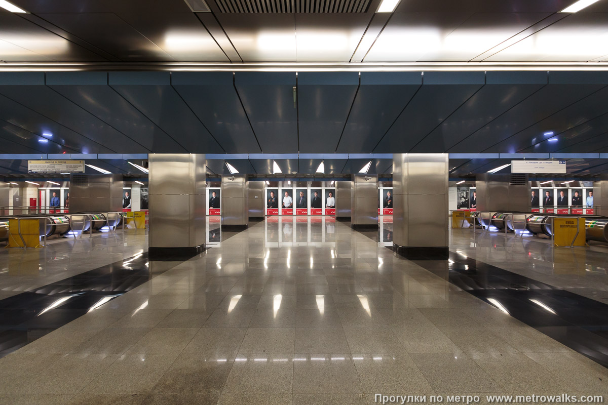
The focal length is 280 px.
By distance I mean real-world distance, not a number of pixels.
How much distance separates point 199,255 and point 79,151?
6342 millimetres

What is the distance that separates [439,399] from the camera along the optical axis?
8.40 feet

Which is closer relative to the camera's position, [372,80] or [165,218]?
[372,80]

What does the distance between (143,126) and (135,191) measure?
1195 inches

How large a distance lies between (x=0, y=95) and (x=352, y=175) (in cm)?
1972

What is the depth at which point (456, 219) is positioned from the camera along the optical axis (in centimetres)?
2083

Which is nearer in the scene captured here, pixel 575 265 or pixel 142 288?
pixel 142 288

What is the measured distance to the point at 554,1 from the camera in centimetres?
358

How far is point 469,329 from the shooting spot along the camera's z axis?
4.03 metres

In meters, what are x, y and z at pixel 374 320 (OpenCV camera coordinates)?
(1.08, 1.82, 4.36)

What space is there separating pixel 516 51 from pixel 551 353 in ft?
15.6

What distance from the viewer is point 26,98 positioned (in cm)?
576

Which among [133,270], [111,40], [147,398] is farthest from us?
[133,270]

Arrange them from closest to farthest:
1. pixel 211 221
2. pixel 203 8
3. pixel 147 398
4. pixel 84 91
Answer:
pixel 147 398, pixel 203 8, pixel 84 91, pixel 211 221

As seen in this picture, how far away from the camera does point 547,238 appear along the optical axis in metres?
15.0

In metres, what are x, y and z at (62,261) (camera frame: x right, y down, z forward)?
(-7.70, 1.88, 8.99)

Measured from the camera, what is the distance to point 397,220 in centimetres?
1080

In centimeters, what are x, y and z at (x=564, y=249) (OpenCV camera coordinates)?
(1045, 188, 1132)

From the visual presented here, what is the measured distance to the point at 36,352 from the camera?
3.42 metres

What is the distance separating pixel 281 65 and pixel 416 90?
263cm

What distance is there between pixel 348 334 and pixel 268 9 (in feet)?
15.0

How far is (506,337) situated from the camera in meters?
3.76

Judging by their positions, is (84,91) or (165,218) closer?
(84,91)
